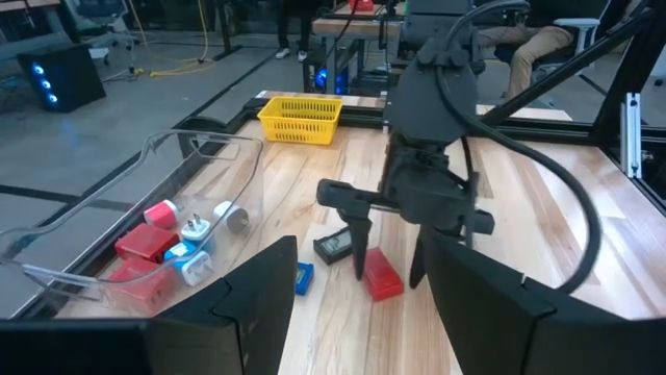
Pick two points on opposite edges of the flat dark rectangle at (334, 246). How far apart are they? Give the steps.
Real span: about 3.6 cm
Edge pixels: (330, 235), (340, 260)
Apparent span = sqrt((340 - 330)^2 + (260 - 235)^2) = 27 px
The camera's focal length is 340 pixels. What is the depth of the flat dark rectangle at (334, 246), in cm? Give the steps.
Distance from the camera = focal length * real span / apparent span = 340 * 3.6 / 27 = 45.3 cm
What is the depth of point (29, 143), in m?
2.598
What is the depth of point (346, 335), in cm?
33.4
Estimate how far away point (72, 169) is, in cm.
227.6
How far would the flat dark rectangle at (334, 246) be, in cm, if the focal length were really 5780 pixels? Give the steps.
Distance from the camera = focal length * real span / apparent span = 5780 * 3.6 / 27 = 770.7 cm
